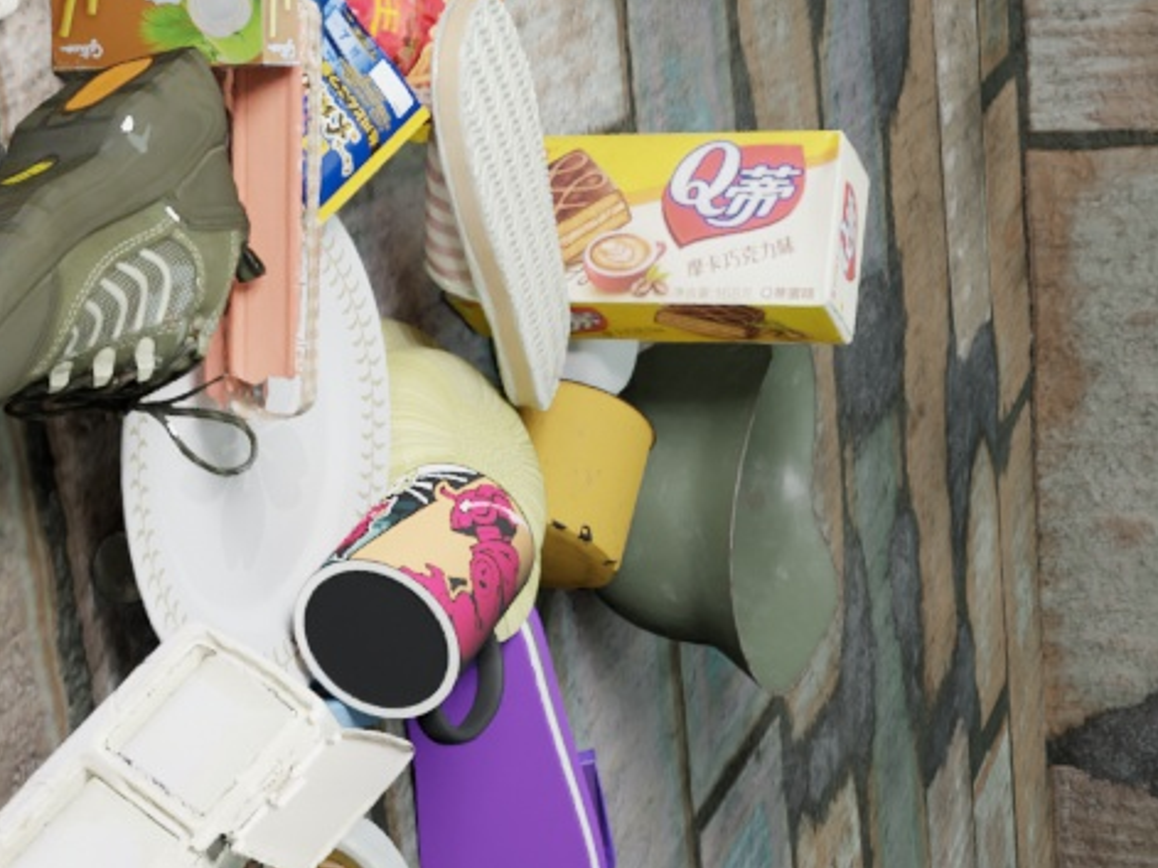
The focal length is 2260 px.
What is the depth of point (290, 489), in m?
1.02
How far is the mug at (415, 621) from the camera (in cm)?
106.4
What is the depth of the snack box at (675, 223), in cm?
130.6
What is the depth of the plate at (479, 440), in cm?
119.6
